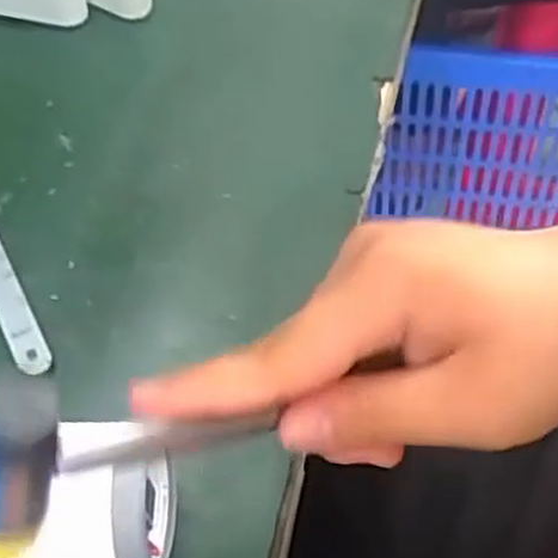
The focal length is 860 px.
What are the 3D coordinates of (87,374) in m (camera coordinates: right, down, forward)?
(-0.085, 0.044, 0.390)

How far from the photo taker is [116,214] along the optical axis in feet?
1.506

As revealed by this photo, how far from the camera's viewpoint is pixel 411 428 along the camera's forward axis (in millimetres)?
272

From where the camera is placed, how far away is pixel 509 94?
1.060 metres

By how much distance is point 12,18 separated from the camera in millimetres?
548

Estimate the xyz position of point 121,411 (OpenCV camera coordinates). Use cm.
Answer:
(-6.9, 6.0, 38.4)

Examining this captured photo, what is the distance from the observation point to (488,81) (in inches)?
41.33

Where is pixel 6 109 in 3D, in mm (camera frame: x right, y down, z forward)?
(-148, -89, 510)

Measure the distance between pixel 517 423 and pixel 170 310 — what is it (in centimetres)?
19.7

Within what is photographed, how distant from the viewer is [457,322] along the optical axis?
0.264 metres

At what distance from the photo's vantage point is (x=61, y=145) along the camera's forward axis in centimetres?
48.3

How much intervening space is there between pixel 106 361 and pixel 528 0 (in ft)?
2.640

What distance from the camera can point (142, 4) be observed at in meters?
0.547

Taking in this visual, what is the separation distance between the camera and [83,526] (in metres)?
0.314

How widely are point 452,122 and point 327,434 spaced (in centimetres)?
88.9

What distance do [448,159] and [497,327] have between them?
36.18 inches

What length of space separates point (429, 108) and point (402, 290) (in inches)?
34.37

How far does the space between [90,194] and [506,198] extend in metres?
0.824
